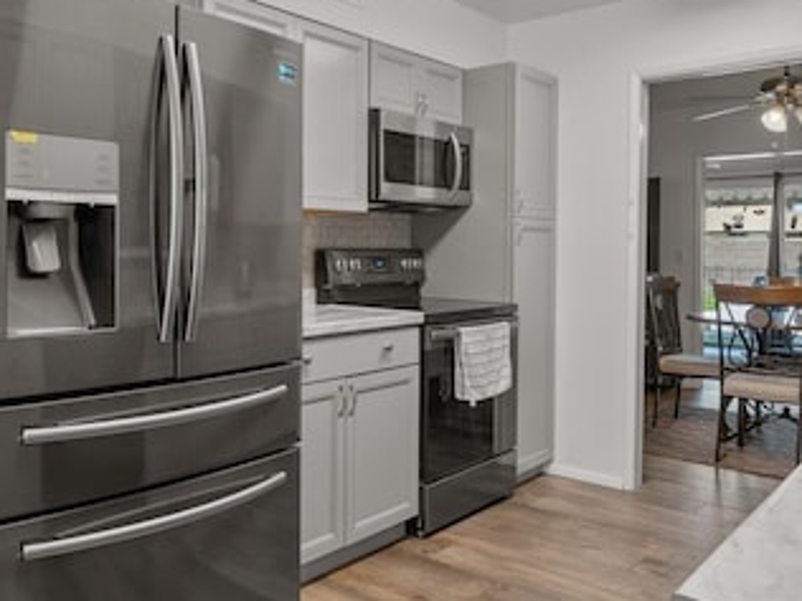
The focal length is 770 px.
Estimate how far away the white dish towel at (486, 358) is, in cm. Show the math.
Endpoints: (483, 323), (483, 401)
Actual size ≈ 33.9 cm
Apparent size = 401 − 323 = 78 px
Distance from the camera = focal length × actual size ÷ apparent size = 770 × 33.9 ÷ 78 = 334.7 cm
